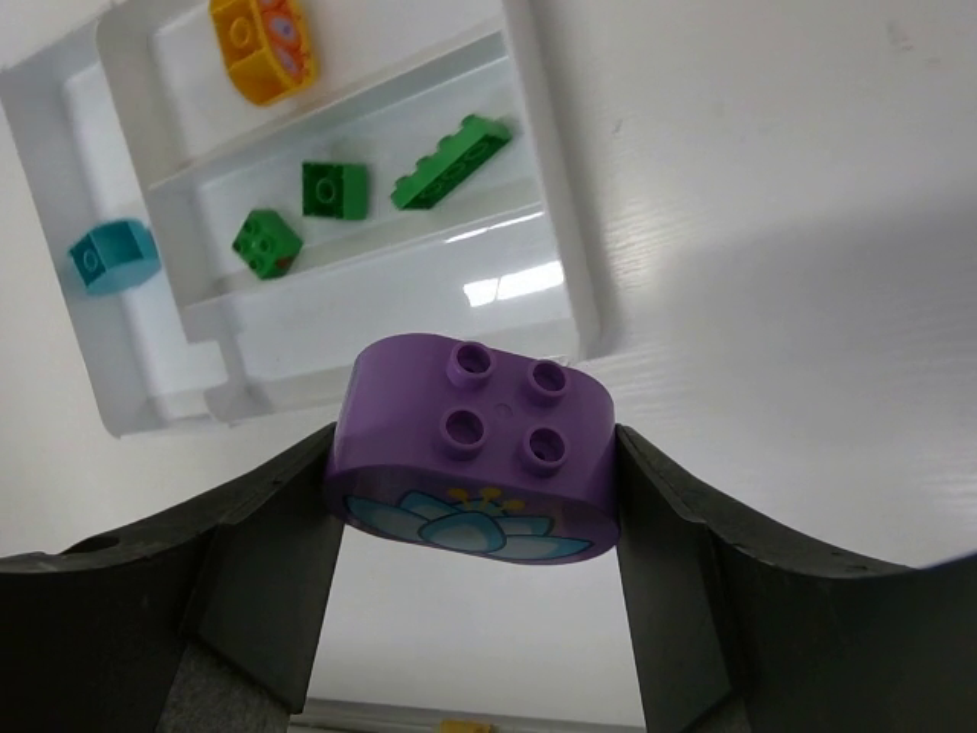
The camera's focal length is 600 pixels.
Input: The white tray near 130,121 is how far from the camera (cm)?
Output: Around 38.0 cm.
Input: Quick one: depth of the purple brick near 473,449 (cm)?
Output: Somewhere near 10.9 cm.
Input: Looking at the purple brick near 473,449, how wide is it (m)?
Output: 0.056 m or so.
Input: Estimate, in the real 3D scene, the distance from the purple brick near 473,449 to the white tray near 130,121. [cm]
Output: Estimated: 39.6 cm.
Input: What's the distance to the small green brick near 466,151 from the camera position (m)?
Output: The camera is 0.291 m from the small green brick near 466,151.
